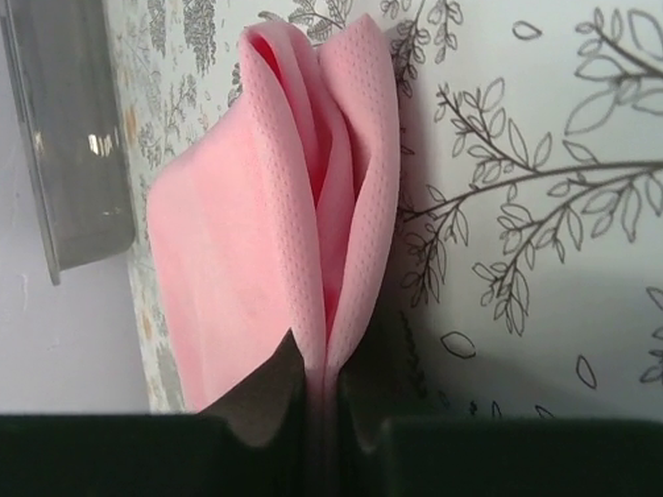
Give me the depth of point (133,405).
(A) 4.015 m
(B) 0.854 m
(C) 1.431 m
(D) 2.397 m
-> B
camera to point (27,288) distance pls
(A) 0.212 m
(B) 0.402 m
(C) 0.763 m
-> C
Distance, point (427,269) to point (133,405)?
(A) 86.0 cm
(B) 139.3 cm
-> A
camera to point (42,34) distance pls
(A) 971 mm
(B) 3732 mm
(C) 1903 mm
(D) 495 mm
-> D
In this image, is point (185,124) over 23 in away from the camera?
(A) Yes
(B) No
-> B
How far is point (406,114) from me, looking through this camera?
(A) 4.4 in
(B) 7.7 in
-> A
